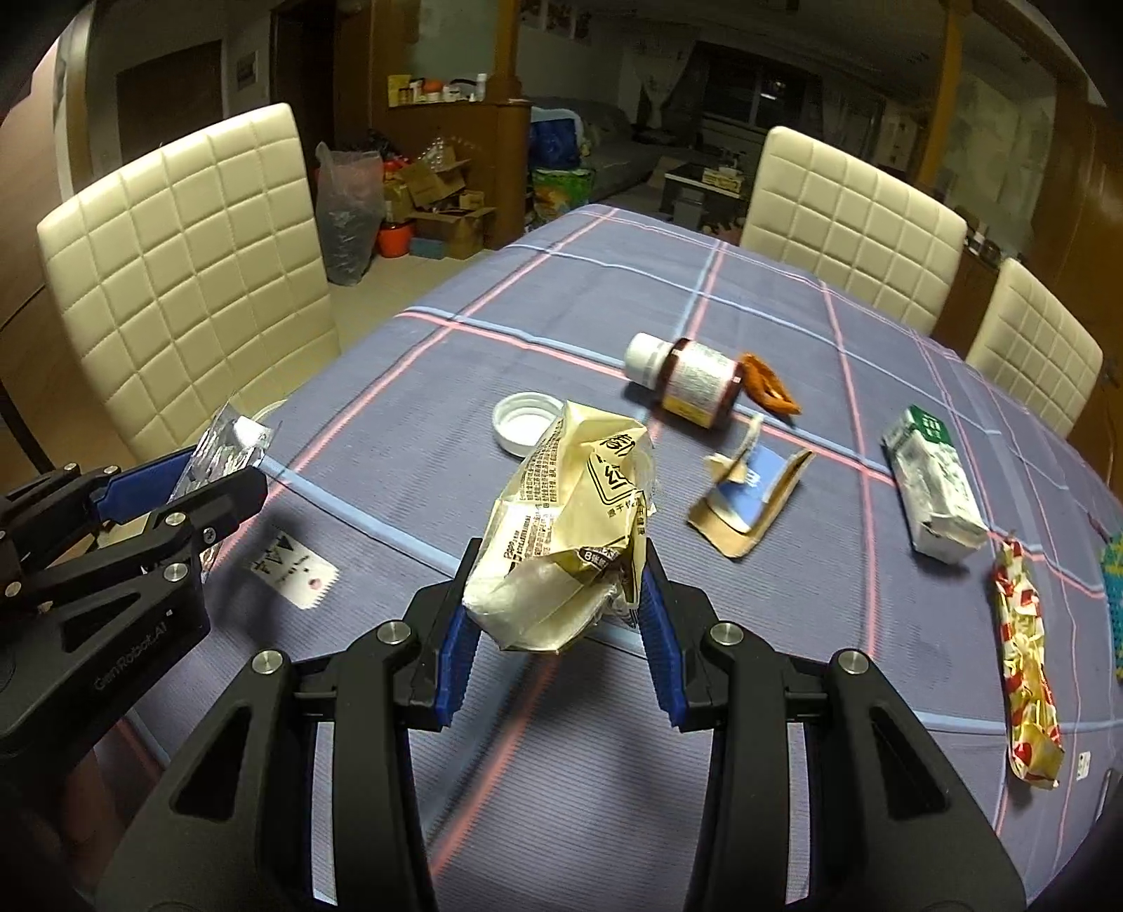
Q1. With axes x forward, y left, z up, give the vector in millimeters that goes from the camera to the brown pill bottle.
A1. 228, -72, 39

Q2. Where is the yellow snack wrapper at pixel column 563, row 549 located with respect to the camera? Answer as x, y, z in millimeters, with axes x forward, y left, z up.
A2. 94, -1, -22

